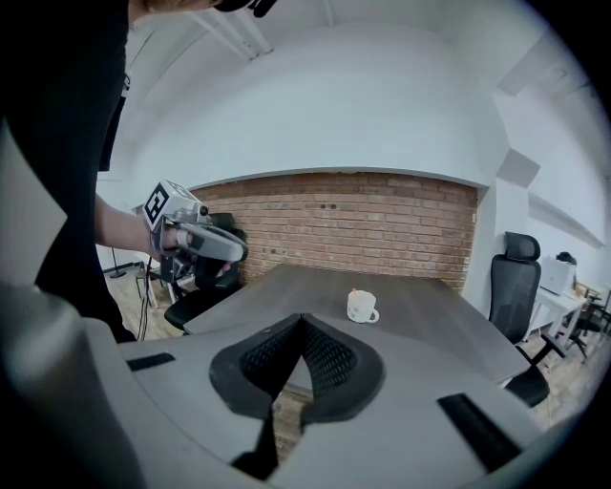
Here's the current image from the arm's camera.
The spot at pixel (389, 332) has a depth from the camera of 410 mm.
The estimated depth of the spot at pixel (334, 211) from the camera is 967 mm.
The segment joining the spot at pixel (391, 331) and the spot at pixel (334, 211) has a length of 771 mm.
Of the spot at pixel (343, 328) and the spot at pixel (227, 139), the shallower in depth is the spot at pixel (343, 328).
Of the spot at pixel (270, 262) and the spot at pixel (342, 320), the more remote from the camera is the spot at pixel (270, 262).
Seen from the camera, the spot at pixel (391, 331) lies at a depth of 414 mm.
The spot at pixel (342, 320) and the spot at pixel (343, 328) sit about 41 mm from each other.
